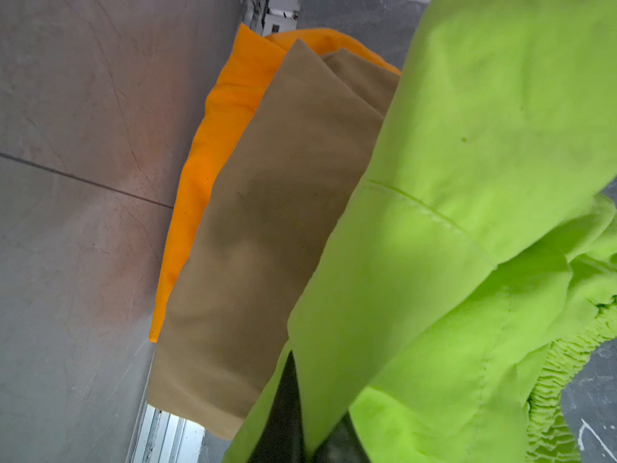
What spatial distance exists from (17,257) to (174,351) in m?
0.099

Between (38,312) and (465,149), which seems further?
(38,312)

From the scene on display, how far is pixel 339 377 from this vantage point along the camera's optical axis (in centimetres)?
7.3

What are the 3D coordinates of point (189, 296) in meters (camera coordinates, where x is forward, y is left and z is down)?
(0.182, 0.083, 0.041)

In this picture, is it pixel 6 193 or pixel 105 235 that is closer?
pixel 6 193

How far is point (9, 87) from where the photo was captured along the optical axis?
11.8 centimetres

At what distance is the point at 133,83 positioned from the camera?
0.606 feet

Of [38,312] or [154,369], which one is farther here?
[154,369]

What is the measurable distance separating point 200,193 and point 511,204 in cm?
21.1

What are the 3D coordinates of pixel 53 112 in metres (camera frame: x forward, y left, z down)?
(0.139, 0.138, -0.060)

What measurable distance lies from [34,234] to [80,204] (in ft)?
0.096

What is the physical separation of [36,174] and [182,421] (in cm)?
26.6

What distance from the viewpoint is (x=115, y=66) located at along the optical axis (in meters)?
0.169

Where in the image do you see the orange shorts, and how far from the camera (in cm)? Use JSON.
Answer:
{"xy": [200, 168], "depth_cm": 22.0}

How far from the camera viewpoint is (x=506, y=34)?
6.2cm

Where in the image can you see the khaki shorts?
[273, 241]

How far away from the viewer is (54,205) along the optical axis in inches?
5.97

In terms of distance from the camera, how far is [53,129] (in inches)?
5.54

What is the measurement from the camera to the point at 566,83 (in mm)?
66
